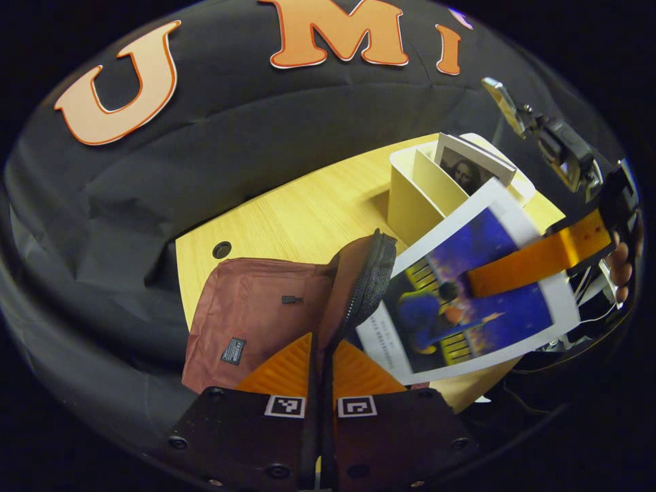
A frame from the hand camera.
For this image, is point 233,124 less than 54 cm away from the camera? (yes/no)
Yes.
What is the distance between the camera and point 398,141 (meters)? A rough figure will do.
Close to 0.67 m.
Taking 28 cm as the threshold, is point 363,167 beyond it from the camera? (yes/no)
Yes.
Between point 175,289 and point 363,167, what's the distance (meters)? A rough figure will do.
I get 0.69 m.
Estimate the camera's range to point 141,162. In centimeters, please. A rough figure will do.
Approximately 31 cm.
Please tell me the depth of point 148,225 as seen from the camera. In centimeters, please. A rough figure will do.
It's roughly 45 cm from the lens.
